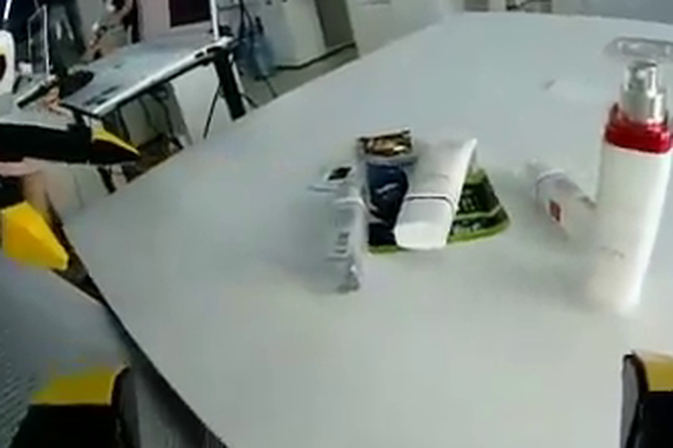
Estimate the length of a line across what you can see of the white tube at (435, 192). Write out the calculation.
Real size ≈ 4.2 cm
Opposite edges: (411, 185), (459, 199)
Size in the image = √((459 - 411)² + (199 - 185)²) = 50 px
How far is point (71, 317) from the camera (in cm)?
29.5
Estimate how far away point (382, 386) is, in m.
0.230
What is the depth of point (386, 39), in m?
3.039
